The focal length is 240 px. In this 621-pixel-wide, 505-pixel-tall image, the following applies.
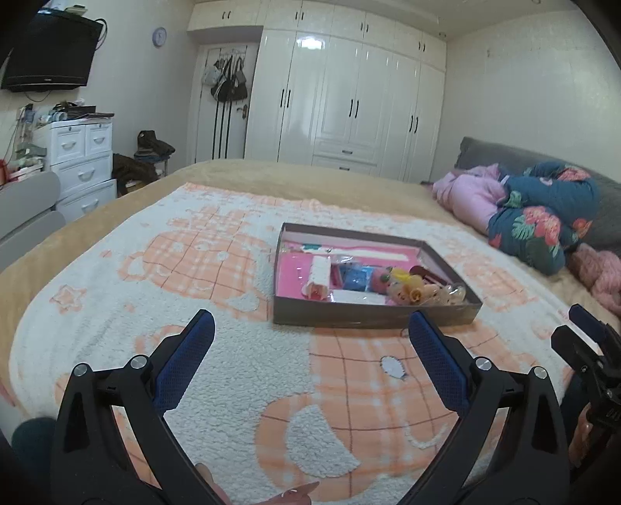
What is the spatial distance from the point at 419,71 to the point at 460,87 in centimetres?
56.8

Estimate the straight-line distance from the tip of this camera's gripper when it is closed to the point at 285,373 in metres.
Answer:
0.105

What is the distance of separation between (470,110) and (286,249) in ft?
9.246

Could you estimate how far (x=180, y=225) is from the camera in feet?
1.438

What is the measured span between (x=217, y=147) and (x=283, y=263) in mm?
3195

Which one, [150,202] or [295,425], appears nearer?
[295,425]

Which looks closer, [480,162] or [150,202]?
[150,202]

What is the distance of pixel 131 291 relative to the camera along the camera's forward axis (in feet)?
0.796

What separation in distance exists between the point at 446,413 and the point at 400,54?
11.010ft

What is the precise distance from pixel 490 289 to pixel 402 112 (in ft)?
9.168

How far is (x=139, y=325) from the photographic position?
202 mm

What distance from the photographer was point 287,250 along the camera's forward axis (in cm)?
42.5

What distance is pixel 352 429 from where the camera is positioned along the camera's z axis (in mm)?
150

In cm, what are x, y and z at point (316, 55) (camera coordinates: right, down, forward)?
(7.8, -220.7, 210.0)

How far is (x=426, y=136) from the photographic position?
256.8 cm

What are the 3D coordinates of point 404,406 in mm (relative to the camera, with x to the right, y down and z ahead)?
(85, 144, 169)

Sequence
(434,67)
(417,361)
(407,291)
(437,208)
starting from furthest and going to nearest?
1. (434,67)
2. (437,208)
3. (407,291)
4. (417,361)

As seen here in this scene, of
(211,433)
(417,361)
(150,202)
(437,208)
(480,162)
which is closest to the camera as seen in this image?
(211,433)

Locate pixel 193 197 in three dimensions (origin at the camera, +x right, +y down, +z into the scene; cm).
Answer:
(-33.3, -14.3, 61.8)

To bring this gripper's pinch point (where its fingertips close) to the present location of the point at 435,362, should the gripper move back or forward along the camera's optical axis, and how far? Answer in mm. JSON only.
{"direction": "back", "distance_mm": 53}

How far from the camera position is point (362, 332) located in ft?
0.868

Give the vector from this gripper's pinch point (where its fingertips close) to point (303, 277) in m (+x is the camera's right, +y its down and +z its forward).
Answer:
(-0.009, 0.009, 0.222)

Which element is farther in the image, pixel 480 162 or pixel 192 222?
pixel 480 162

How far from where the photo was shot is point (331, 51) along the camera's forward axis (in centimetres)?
208.1

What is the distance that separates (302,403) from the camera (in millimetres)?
169

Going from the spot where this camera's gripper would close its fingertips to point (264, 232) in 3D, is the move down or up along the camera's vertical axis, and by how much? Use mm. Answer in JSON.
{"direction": "up", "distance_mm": 64}

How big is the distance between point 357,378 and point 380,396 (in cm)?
3.0
